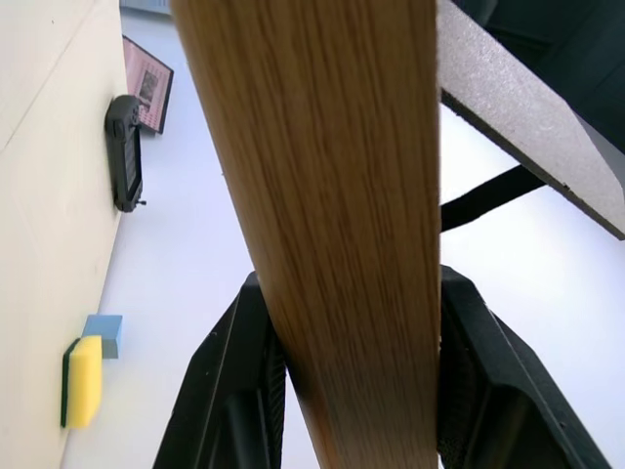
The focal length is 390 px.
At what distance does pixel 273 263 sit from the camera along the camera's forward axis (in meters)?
0.059

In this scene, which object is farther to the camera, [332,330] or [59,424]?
[59,424]

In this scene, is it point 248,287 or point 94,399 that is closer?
point 248,287

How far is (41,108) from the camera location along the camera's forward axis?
37.3cm

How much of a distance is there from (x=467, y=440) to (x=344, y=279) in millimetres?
33

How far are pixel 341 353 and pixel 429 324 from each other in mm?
15

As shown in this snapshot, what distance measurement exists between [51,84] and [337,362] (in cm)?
46.2

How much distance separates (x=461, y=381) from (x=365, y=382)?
0.61 inches

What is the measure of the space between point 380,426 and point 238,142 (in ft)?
0.186

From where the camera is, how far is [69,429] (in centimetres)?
47.7

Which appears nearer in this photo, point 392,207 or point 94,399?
point 392,207

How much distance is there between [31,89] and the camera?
13.84 inches

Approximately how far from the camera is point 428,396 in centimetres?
6.8

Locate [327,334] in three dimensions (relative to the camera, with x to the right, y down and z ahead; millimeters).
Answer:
(3, 16, 63)

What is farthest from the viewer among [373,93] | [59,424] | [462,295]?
[59,424]

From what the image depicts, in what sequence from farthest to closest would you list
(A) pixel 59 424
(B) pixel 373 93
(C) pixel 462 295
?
(A) pixel 59 424 > (C) pixel 462 295 > (B) pixel 373 93

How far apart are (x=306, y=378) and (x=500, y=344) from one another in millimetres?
33

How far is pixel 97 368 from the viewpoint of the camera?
0.473 m

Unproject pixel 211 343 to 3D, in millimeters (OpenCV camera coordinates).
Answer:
(-16, 19, 65)

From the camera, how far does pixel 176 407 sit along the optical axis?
0.058 m

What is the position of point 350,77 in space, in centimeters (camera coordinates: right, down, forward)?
(0.6, -2.0, 5.0)

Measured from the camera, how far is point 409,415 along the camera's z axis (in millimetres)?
70

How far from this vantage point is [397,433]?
73 millimetres
